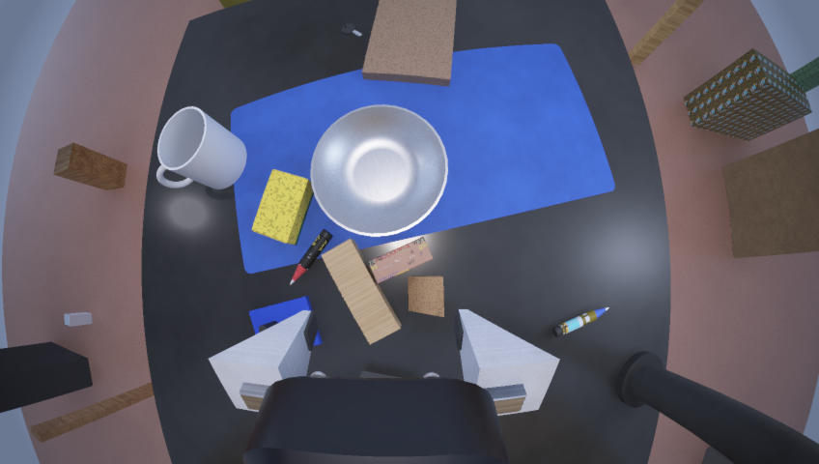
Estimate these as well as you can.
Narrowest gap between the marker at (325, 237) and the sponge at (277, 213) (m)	0.02
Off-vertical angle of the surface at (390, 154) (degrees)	90
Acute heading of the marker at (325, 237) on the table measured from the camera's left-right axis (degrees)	53
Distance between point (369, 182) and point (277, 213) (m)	0.13
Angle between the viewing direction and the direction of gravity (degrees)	6
